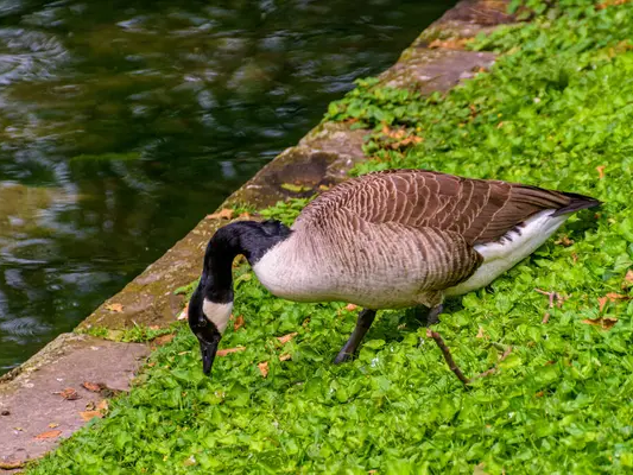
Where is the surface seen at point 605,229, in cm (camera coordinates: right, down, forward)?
(187, -5, 1363)

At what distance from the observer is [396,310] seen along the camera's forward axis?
48.4 feet

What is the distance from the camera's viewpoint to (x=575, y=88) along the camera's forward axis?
19176 mm

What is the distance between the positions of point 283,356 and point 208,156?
10.6 meters

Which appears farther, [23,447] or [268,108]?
[268,108]

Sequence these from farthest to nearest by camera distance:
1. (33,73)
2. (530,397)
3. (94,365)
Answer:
1. (33,73)
2. (94,365)
3. (530,397)

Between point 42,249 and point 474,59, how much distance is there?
505 centimetres

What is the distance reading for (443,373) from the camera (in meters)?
11.5

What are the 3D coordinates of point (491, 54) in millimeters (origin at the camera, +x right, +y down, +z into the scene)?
(1886, -1983, 22694)

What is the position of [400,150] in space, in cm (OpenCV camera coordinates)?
(80, -83, 2000)

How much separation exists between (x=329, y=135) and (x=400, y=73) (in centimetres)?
213

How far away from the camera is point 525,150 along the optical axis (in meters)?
17.5

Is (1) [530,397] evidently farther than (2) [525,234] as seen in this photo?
No

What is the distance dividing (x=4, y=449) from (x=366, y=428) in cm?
346

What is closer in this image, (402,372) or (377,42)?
(402,372)

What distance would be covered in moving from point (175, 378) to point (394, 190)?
213cm

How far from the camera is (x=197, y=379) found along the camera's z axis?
45.0 ft

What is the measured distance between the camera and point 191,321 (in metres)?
13.2

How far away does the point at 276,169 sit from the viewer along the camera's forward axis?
20.2 metres

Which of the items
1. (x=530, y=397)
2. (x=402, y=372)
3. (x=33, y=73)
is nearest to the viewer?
(x=530, y=397)

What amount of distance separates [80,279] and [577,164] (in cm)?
628

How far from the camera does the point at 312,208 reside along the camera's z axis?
43.2 ft

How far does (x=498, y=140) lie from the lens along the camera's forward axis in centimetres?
1827
